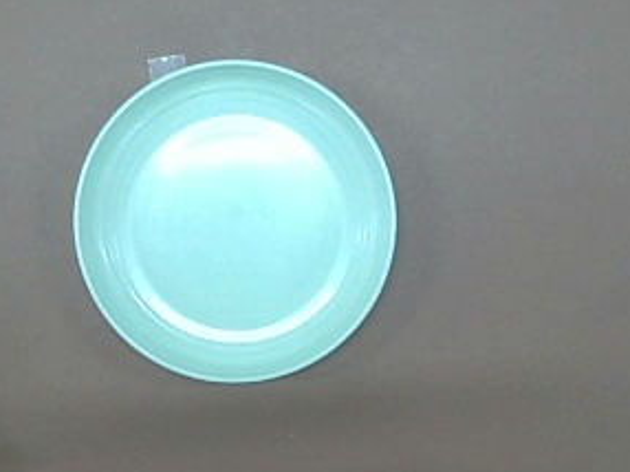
Query: Check: the point at <98, 62> nearer than 1 m to camera? Return JSON.
Result: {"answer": true}
Query: Tell me if the point at <289, 228> is beyond 0.4 m from the camera. Return JSON.
Result: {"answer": true}
Query: Distance from the point at <36, 356> to the point at <161, 62>? Answer in m. Round it. Return JSON.
Result: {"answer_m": 0.21}
Query: What is the true 3D distance from the point at <256, 239> to the point at <98, 62>? Answer in m. Round it. Return JSON.
Result: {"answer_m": 0.15}
Query: What's the 3D distance the point at <289, 228> to the point at <587, 267>? Answer in m. Round it. Return JSON.
Result: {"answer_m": 0.19}
Query: What distance separates the point at <587, 267> from the camera? Answer in m. Round it. Return JSON.
Result: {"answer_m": 0.56}
Query: At what distance from the camera does the point at <36, 356> appear? Answer in m. Round it. Return JSON.
Result: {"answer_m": 0.54}
